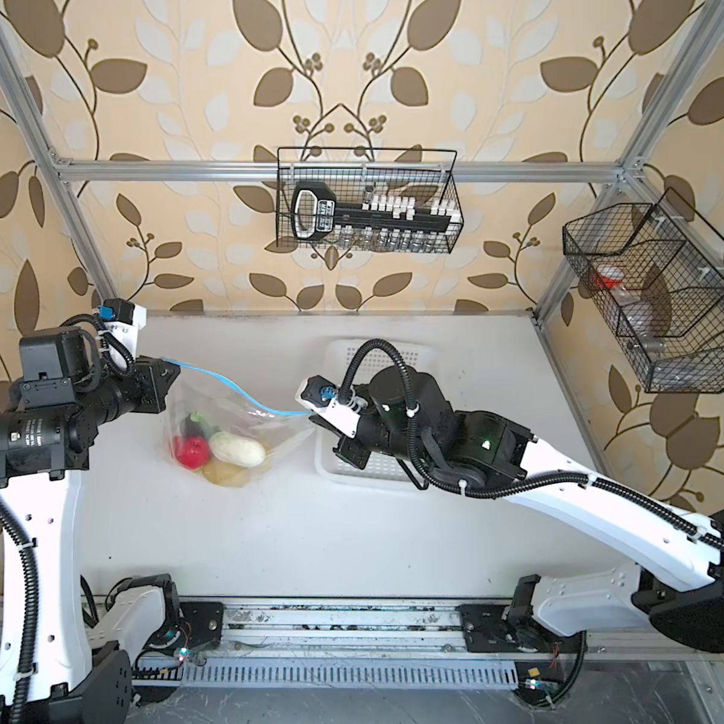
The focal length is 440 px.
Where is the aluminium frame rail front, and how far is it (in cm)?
(256, 622), 76.2 cm
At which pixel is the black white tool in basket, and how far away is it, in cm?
(315, 216), 85.7 cm
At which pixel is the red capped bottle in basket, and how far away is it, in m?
(609, 276), 0.821 m
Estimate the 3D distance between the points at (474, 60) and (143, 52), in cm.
58.6
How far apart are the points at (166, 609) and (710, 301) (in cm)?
96.9
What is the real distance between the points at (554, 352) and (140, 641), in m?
1.153
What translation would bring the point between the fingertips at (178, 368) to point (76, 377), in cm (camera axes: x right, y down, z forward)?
-5.9, 0.5, -17.8
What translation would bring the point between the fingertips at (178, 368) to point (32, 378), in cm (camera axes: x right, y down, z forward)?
-8.9, 0.5, -20.8
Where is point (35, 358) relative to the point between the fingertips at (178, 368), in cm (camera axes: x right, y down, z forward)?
-8.4, -1.6, -21.1
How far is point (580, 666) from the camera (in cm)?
70.2
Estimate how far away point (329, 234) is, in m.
0.882
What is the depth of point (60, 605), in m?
0.378
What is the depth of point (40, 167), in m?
0.917
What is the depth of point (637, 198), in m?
0.890
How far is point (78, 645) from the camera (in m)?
0.391
